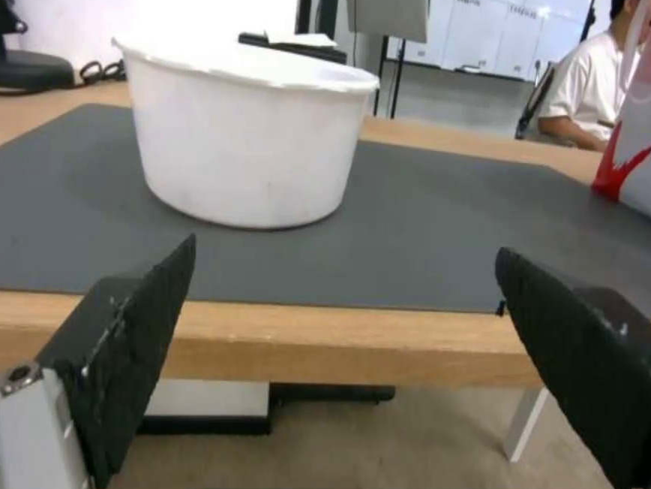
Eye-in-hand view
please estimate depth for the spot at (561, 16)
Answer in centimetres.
Looks like 279.7 cm.
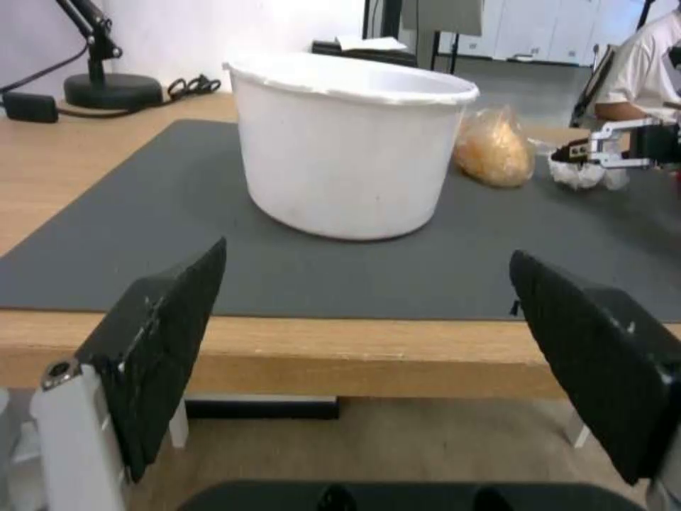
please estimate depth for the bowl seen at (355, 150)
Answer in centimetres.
Looks like 25.1 cm.
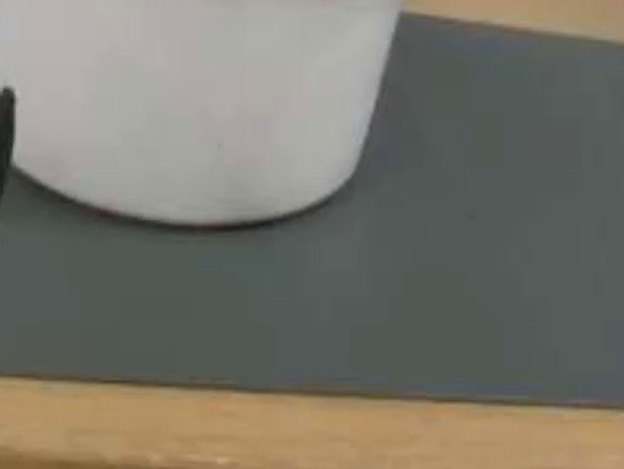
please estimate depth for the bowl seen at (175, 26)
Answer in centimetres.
Looks like 28.2 cm.
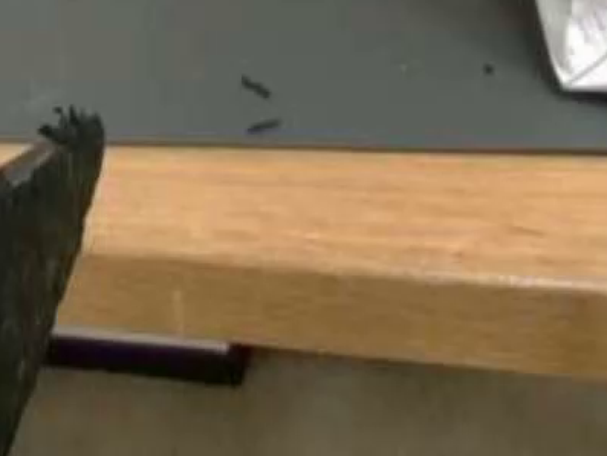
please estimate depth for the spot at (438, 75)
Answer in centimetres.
Looks like 26.5 cm.
